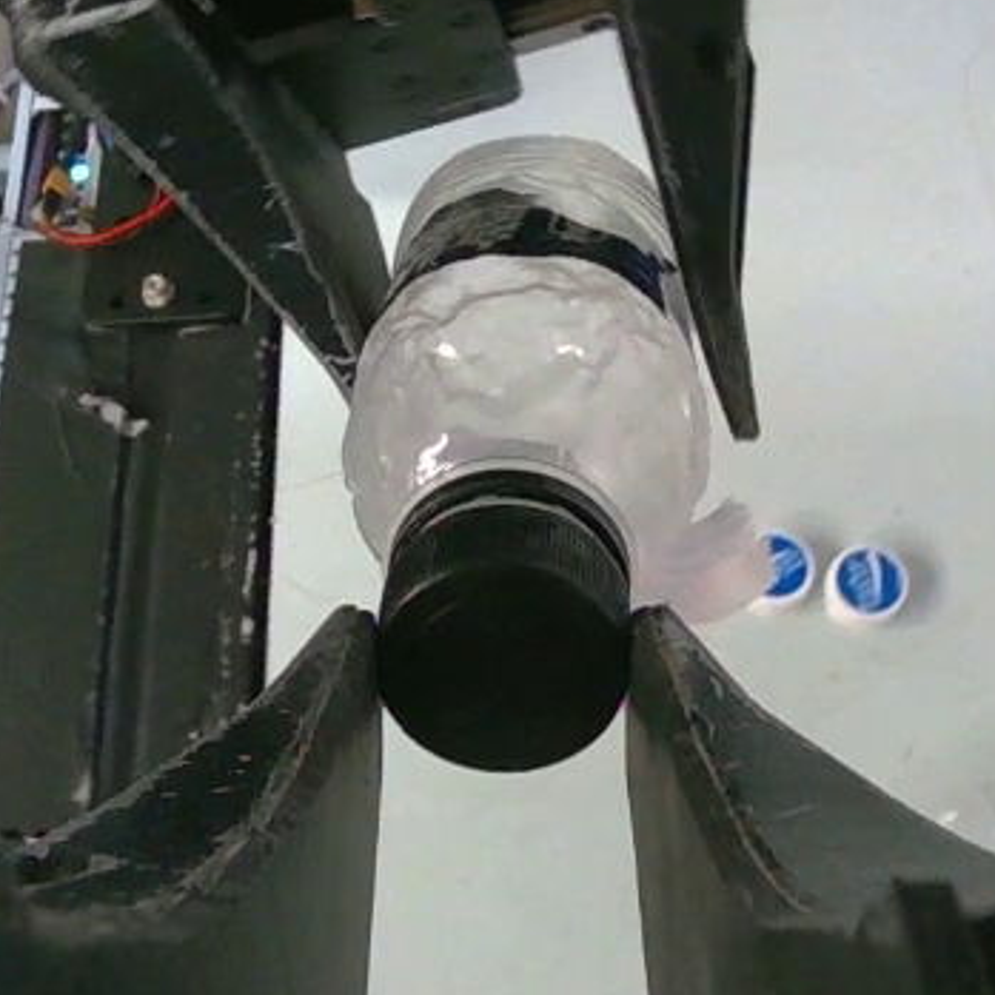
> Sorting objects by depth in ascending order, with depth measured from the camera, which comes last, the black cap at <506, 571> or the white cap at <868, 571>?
the white cap
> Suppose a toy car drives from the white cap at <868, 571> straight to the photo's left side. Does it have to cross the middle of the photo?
yes
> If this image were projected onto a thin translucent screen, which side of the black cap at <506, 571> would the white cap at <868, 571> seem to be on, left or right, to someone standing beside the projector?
right
